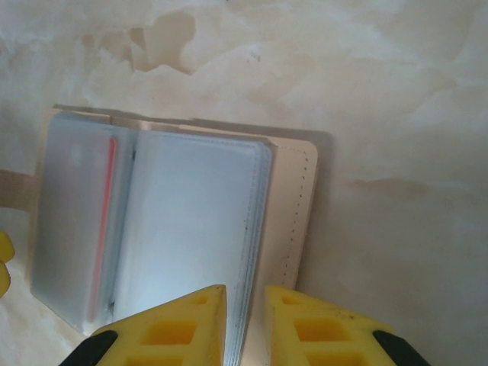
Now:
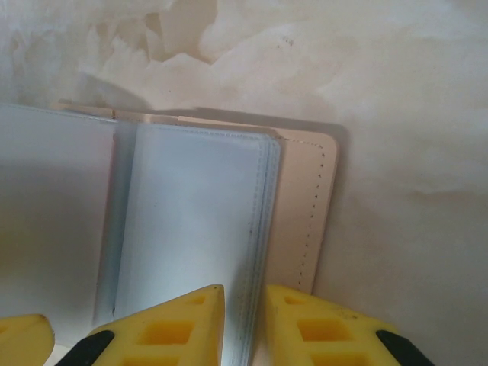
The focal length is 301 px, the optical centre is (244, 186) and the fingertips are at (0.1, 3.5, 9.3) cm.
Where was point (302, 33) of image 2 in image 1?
[267, 51]
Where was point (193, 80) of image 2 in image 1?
[174, 88]
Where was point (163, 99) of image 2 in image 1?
[147, 105]
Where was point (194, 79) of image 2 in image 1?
[176, 88]
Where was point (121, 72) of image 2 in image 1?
[107, 80]
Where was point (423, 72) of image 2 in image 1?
[362, 85]
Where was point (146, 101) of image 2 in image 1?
[131, 106]
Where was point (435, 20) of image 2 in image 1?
[369, 44]
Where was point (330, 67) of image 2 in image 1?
[290, 79]
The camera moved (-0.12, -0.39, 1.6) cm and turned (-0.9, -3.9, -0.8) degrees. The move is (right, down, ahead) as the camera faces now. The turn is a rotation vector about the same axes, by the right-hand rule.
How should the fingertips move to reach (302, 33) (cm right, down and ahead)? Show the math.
Match in image 1: (267, 51)
Lens distortion: small
Without the rotation = (267, 51) rotated by (0.9, 3.9, 0.8) degrees = (290, 45)
Disparity in x = 290 - 302 = -12 px
Pixels from centre = 290 - 244 = 46 px
Depth = (focal length * move right - pixels from centre * move ahead) / disparity = (301 * (-0.12) - 46 * 1.6) / (-12) = (-36.12 - 73.6) / (-12) = -109.72 / (-12) = 9.1 cm
Right of the camera = (x - centre x) * depth / focal length = (302 - 244) * 9.1 / 301 = 1.8 cm
Down from the camera = (y - centre y) * depth / focal length = (33 - 186) * 9.1 / 301 = -4.6 cm
Offset = (right, down, depth) - fingertips = (1.8, -4.6, 9.1) - (0.1, 3.5, 9.3) = (1.7, -8.1, -0.2) cm
Would closing now pinch that exact spot? no
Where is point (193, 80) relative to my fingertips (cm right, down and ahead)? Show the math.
Match in image 1: (174, 88)
Lens distortion: small
Without the rotation = (174, 88) rotated by (0.9, 3.9, 0.8) degrees = (196, 83)
Disparity in x = 196 - 193 = 3 px, too small to triangulate
Estimated depth ~ 11.5 cm
Right of the camera = (x - centre x) * depth / focal length = (193 - 244) * 11.5 / 301 = -1.9 cm
Down from the camera = (y - centre y) * depth / focal length = (80 - 186) * 11.5 / 301 = -4.0 cm
Offset = (right, down, depth) - fingertips = (-1.9, -4.0, 11.5) - (0.1, 3.5, 9.3) = (-2.0, -7.5, 2.2) cm
Would closing now pinch that exact spot? no
